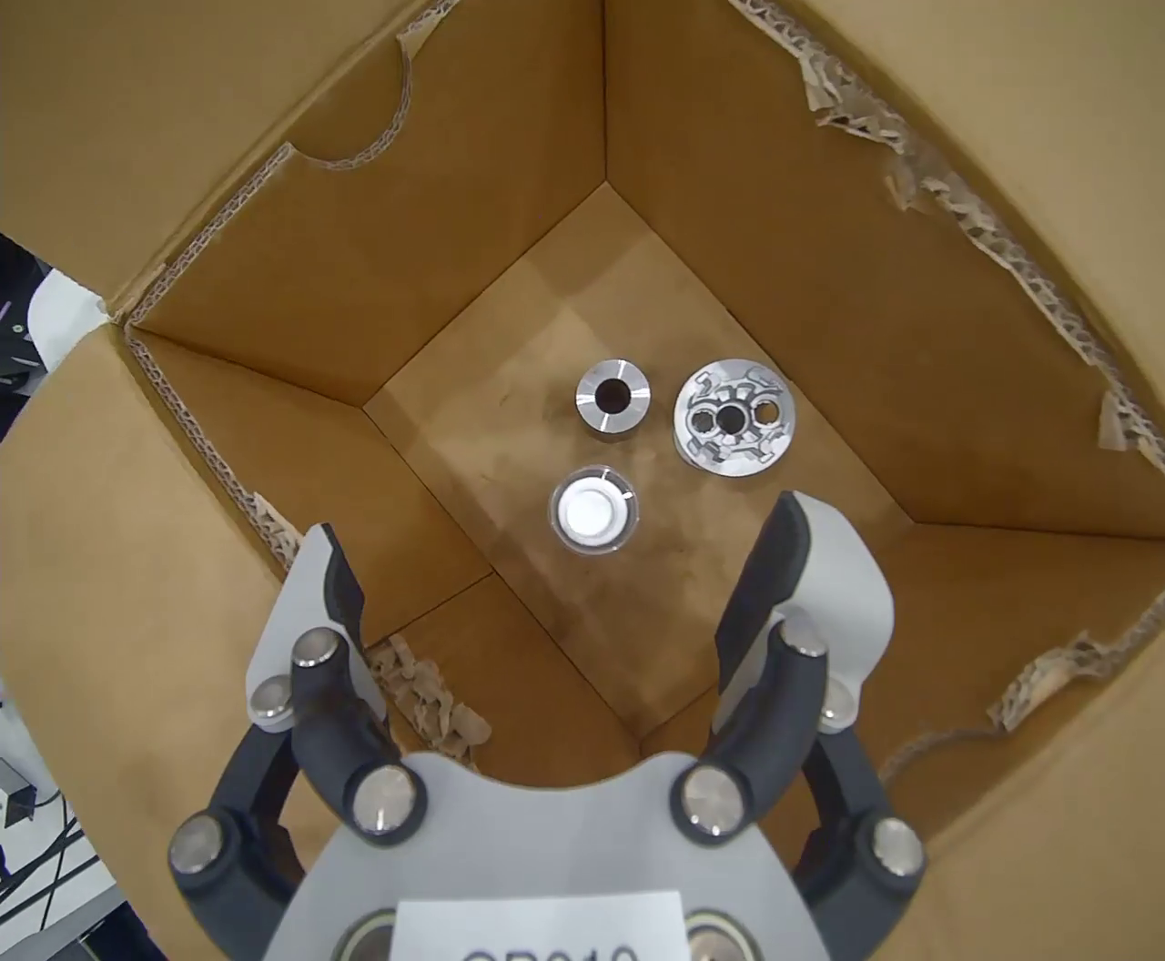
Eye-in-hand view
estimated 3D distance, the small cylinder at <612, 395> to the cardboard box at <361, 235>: 13.6 cm.
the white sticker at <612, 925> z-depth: 4.5 cm.
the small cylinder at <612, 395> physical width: 3.8 cm.
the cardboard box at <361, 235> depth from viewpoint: 18.6 cm.
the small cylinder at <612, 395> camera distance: 22.7 cm.
